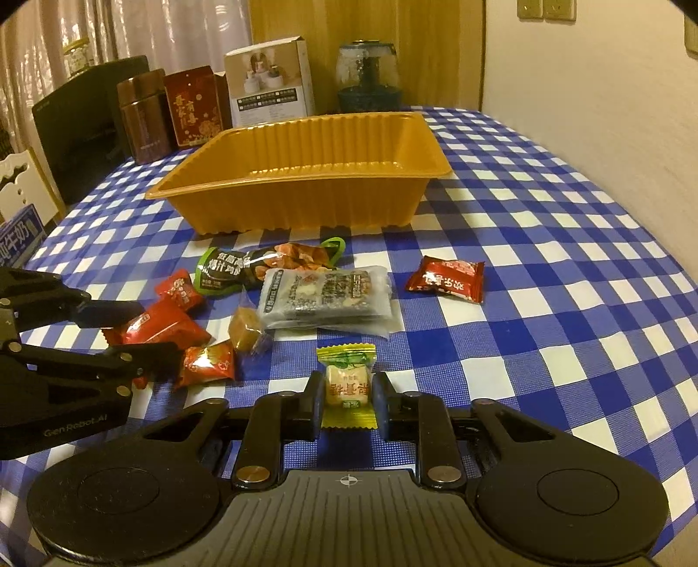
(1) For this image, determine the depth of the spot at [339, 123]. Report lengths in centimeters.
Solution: 37.4 centimeters
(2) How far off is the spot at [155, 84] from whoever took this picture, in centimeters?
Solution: 45.4 centimeters
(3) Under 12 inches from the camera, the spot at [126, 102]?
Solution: no
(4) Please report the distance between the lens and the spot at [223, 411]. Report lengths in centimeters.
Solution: 8.3 centimeters
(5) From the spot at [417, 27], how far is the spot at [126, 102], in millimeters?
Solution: 621 millimeters
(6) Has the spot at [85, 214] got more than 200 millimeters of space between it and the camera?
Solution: yes
